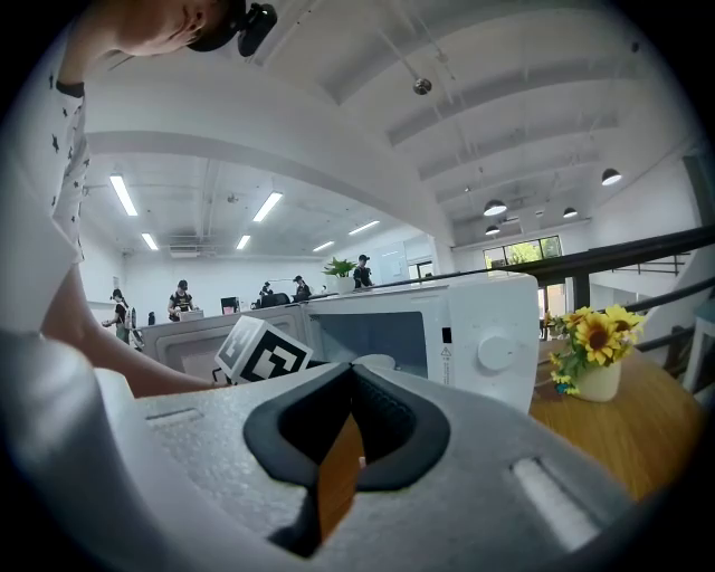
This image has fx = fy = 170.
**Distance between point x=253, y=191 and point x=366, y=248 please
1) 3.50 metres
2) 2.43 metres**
1)

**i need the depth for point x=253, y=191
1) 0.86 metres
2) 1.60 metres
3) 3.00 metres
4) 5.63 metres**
3)

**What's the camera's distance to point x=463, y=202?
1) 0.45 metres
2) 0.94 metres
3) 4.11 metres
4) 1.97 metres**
3)

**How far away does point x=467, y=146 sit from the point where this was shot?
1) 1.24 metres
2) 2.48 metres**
2)

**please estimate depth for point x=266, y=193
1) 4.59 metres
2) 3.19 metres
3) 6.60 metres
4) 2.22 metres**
2)

